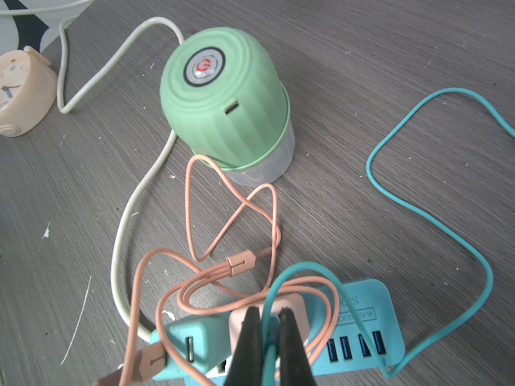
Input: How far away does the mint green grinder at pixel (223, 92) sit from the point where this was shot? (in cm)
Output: 13.5 cm.
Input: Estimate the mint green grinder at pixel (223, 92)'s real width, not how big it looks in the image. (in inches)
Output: 3.0 in.
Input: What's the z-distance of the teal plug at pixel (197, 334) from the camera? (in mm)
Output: 131 mm.
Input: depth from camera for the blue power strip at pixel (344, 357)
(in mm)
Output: 151 mm.
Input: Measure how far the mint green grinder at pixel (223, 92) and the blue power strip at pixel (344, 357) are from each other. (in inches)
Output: 6.8 in.
